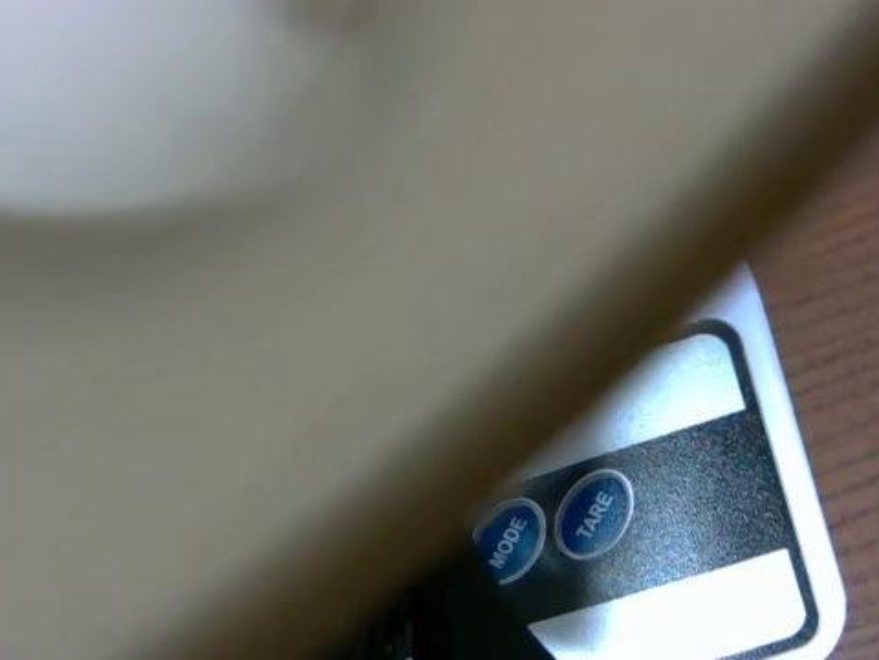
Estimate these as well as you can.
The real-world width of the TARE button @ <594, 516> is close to 1 centimetre.
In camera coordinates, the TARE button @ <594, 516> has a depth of 9 centimetres.
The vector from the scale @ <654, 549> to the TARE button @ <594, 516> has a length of 1 centimetre.
